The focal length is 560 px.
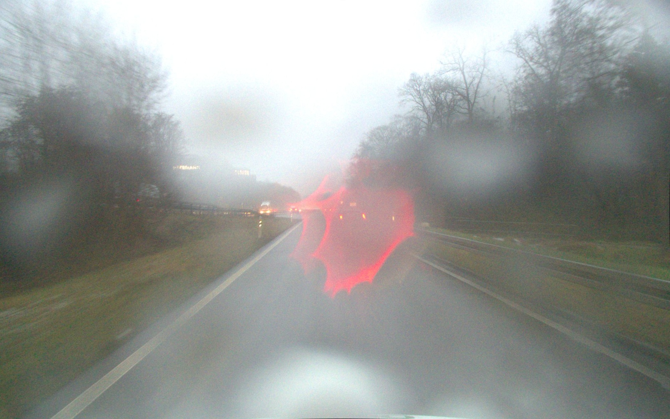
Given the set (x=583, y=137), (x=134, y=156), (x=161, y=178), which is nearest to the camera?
(x=134, y=156)

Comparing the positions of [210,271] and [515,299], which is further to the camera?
[210,271]

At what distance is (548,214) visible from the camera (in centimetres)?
3702

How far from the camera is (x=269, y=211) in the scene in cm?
2720

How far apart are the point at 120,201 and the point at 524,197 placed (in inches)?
1110

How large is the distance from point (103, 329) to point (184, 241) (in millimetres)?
17984

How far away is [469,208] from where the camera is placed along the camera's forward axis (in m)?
39.4

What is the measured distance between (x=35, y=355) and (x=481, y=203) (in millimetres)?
35617

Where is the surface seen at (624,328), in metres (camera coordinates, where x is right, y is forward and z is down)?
(3.55, 7.04, 1.46)

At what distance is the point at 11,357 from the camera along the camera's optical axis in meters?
5.82

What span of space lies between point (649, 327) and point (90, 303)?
7.92 meters

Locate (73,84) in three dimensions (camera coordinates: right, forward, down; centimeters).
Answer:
(-838, 1770, -365)

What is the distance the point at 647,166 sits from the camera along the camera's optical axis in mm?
23834

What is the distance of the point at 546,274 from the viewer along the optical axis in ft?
36.4

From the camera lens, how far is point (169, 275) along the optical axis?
12.3 meters

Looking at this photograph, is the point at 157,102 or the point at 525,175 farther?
the point at 525,175

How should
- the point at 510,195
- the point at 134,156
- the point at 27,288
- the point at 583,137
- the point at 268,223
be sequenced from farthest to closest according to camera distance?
the point at 510,195 → the point at 583,137 → the point at 268,223 → the point at 134,156 → the point at 27,288

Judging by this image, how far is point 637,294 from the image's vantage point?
6.86 meters

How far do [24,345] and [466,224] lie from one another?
116 ft

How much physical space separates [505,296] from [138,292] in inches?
256

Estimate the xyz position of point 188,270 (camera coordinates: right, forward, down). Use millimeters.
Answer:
(-3667, 13637, 1473)

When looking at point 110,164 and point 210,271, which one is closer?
point 210,271

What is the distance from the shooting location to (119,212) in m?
20.1
